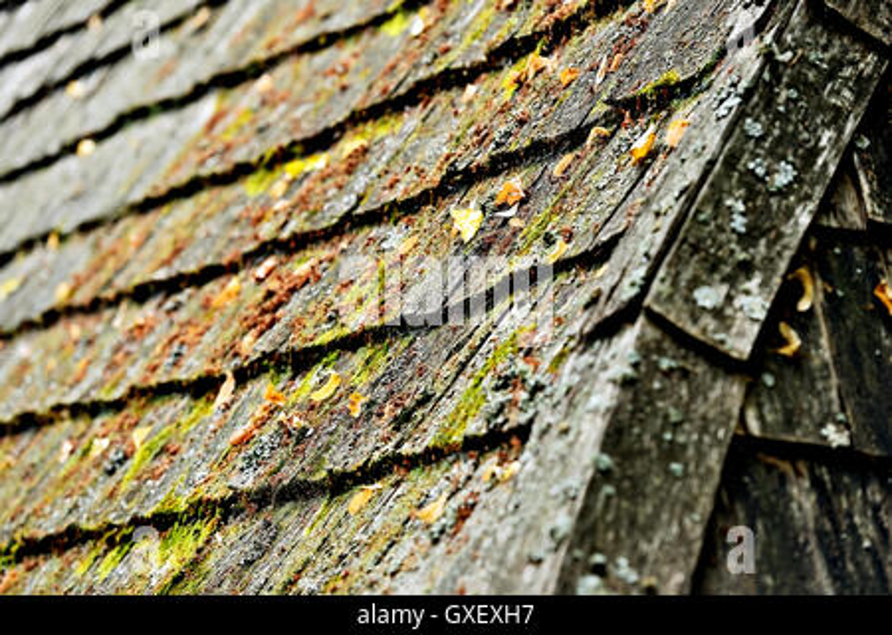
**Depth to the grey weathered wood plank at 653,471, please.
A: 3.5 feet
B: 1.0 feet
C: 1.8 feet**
A

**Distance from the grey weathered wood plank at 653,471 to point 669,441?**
0.1 feet

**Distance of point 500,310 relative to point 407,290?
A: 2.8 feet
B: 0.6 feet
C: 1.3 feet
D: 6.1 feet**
B

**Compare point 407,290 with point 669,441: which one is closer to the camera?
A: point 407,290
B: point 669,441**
B

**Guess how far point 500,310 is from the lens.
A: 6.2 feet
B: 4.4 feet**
B

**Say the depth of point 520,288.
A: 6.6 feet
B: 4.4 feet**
B

